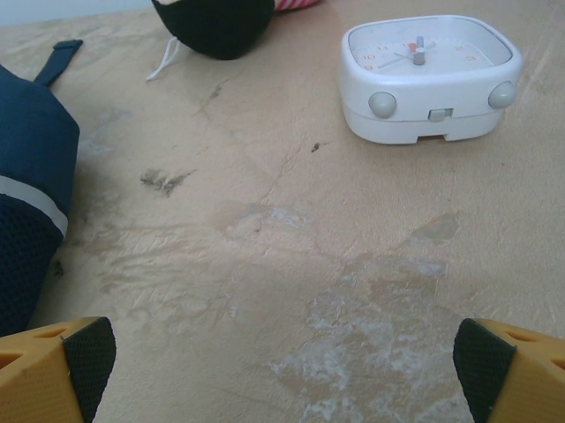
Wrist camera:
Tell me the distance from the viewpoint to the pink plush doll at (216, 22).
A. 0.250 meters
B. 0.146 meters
A
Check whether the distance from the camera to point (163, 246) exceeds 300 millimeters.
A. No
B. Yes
A
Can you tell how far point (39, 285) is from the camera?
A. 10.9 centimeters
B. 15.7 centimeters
B
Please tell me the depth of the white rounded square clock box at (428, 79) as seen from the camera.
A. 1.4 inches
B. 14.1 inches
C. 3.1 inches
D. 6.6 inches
D
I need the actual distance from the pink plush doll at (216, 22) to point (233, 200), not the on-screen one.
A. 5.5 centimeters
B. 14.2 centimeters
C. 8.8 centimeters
B
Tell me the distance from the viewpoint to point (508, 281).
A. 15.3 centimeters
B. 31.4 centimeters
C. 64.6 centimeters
A
